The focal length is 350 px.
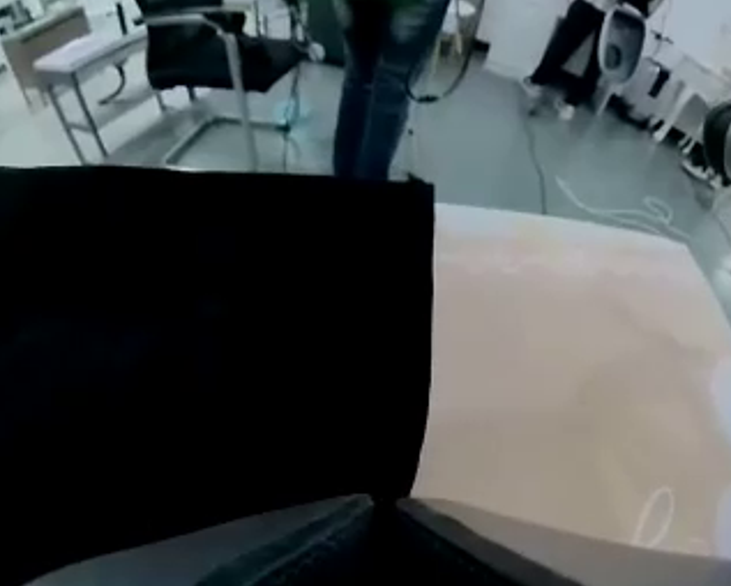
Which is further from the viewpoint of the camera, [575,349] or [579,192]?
[579,192]

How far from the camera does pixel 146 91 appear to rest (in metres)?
1.651

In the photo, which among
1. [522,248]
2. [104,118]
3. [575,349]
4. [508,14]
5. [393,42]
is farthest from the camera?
[508,14]

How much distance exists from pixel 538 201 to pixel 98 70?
214.2 cm

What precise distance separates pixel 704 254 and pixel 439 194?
1.617 m

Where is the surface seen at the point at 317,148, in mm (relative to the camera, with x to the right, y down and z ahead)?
(-227, -674, 1586)

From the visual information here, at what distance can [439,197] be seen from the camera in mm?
1475

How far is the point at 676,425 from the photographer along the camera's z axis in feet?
0.440

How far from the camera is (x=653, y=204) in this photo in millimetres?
1726

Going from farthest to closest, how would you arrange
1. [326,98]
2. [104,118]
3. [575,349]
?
[326,98] → [104,118] → [575,349]

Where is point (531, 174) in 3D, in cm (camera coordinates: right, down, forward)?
(85.3, -63.2, 168.6)

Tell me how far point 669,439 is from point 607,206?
1.945 m

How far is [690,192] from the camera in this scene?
194.0 cm

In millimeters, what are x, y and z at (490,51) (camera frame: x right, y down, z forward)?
(1066, -2154, 2703)

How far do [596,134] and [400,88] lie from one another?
6.804 ft

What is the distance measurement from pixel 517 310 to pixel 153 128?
7.157 ft

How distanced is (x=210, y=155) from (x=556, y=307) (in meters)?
1.685

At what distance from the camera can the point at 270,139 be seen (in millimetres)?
1614

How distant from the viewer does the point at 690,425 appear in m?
0.134

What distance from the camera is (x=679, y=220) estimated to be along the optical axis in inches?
65.95

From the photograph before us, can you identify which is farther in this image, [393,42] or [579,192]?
[579,192]

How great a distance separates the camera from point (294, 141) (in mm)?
1614

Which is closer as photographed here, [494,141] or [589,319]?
[589,319]
